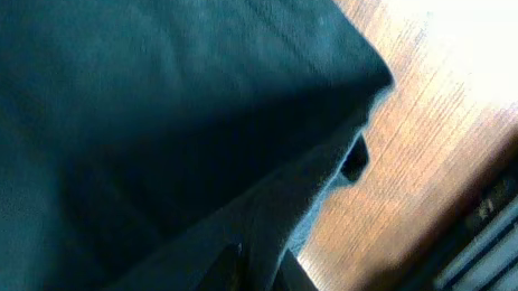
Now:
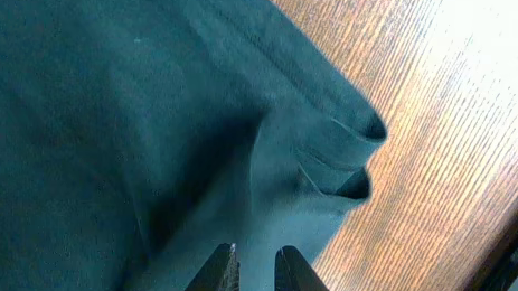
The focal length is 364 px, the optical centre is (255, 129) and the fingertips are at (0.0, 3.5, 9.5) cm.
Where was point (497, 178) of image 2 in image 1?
[465, 139]
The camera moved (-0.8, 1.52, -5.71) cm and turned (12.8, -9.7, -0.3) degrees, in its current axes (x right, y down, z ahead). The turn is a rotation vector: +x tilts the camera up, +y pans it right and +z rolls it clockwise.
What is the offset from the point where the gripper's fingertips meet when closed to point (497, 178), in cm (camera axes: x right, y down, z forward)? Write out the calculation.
In image 1: (465, 139)
Lens distortion: small
Without the rotation = (465, 139) rotated by (-12.8, 9.7, 0.3) degrees = (567, 231)
Disparity in x = 567 − 497 = 70 px
Pixels from centre = 567 − 255 = 312 px
Depth = (focal length × move right − pixels from centre × move ahead) ÷ disparity = (364 × (-0.8) − 312 × (-5.71)) ÷ 70 = (-291.2 − (-1781.52)) ÷ 70 = 1490.32 ÷ 70 = 21.3 cm
Right of the camera = (x − centre x) × depth ÷ focal length = (497 − 255) × 21.3 ÷ 364 = 14.2 cm
Down from the camera = (y − centre y) × depth ÷ focal length = (178 − 129) × 21.3 ÷ 364 = 2.9 cm
From the fingertips = (right, down, depth) − fingertips = (14.2, 2.9, 21.3) − (0.0, 3.5, 9.5) = (14.2, -0.6, 11.8) cm
Would the fingertips close on that exact spot? no
